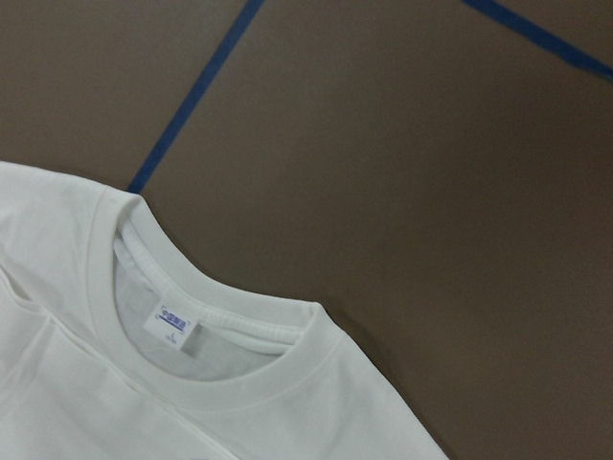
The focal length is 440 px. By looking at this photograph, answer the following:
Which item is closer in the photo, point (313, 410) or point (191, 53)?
point (313, 410)

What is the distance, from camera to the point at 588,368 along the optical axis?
0.250 metres

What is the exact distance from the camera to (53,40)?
1.059ft

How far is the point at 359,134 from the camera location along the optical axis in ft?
0.914

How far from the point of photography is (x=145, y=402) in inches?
11.93

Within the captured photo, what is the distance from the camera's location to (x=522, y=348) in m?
0.257

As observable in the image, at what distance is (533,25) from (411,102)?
0.268 feet

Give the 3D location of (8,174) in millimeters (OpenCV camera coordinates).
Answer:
(-220, -39, 324)

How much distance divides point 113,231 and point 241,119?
0.379 ft

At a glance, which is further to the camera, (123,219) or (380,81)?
(123,219)

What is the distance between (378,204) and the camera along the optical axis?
0.275 metres

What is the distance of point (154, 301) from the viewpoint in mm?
298

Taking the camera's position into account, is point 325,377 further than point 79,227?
No

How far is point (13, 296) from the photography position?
12.76 inches

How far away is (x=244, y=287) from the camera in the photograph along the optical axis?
29.0 cm

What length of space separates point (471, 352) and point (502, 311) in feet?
0.098

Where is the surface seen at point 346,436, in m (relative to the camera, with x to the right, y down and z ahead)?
(0.024, 0.129, 0.274)

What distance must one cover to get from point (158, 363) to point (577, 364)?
0.851 feet

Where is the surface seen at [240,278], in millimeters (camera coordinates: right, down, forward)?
(-44, 33, 290)

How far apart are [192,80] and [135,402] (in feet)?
0.737

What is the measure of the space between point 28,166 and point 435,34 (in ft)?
0.963
